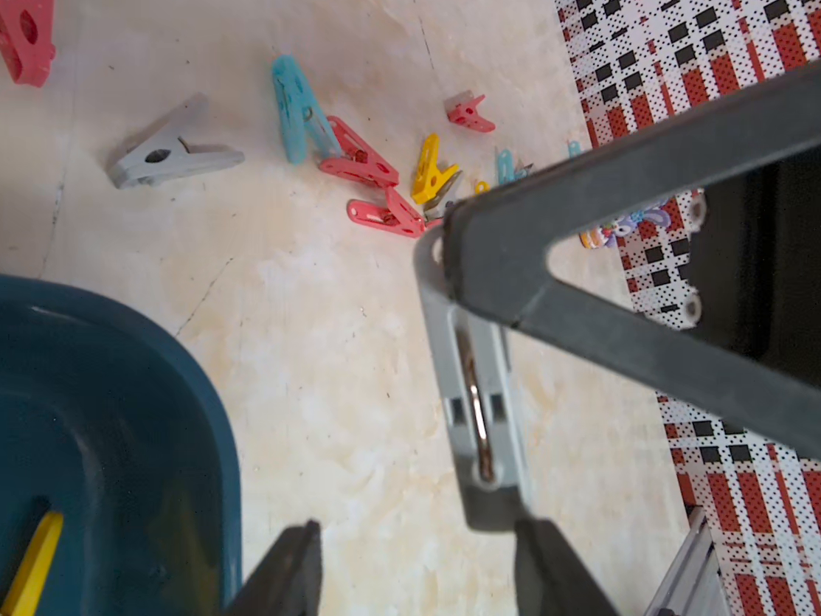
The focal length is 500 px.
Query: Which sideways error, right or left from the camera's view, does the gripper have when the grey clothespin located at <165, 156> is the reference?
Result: right
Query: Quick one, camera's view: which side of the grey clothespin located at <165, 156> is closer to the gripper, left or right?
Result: right
